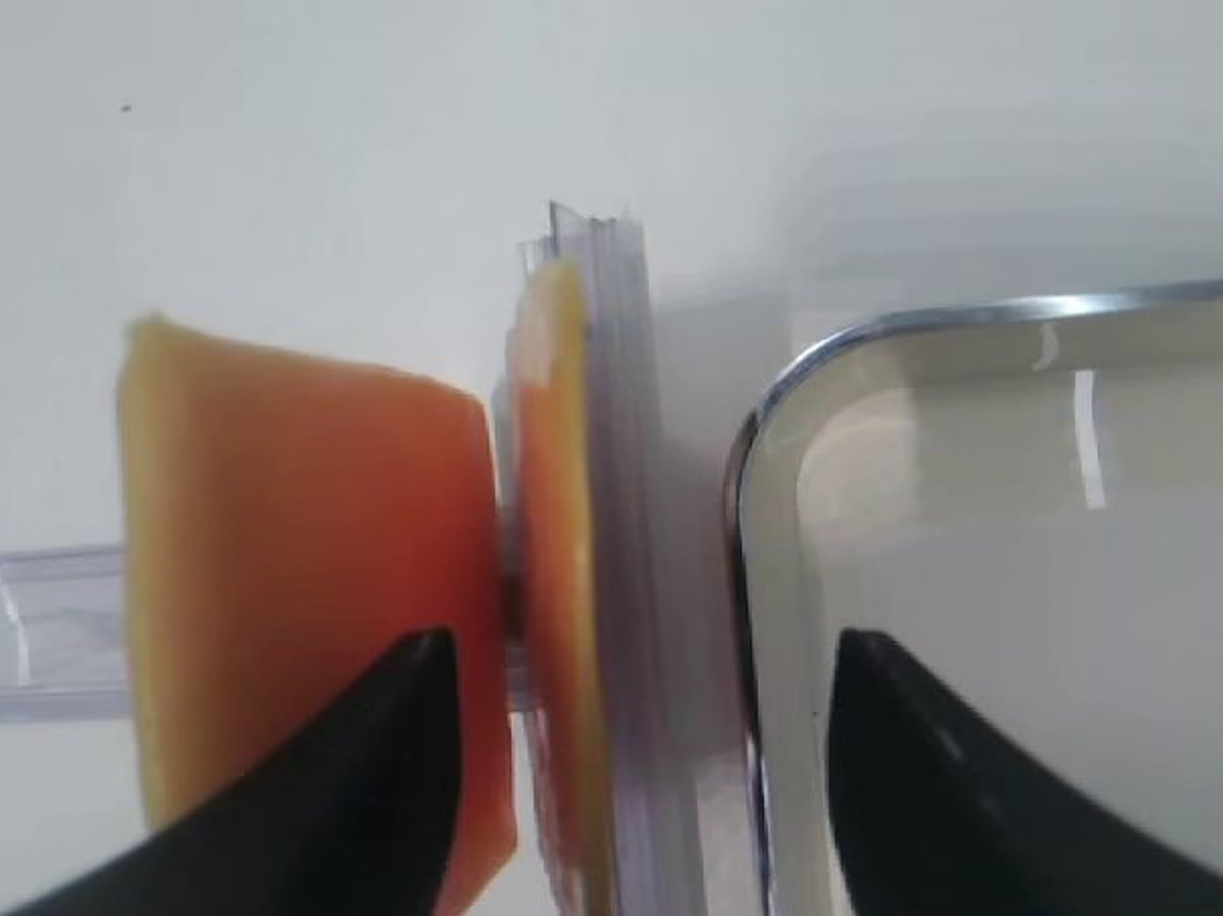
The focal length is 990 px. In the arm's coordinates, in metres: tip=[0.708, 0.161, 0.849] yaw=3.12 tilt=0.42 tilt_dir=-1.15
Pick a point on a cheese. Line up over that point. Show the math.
Cheese: pixel (292, 589)
Going straight down, the gripper lands at: (644, 672)
Error right in the picture ~ -0.036 m
Error up in the picture ~ 0.012 m
Picture right, in the arm's axes = (cos(yaw), sin(yaw)) = (cos(3.12), sin(3.12)) = (-1.000, 0.022)
Picture up, in the arm's axes = (-sin(yaw), cos(yaw)) = (-0.022, -1.000)
Move = error right * picture right + error up * picture up = -0.036 * (-1.000, 0.022) + 0.012 * (-0.022, -1.000) = (0.036, -0.013) m
Target = tip + move = (0.708, 0.161) + (0.036, -0.013) = (0.744, 0.148) m
Length of the move = sqrt(0.036**2 + (-0.013)**2) = 0.038 m
Already lined up (within 0.02 m)? 0.038 >= 0.02, so no
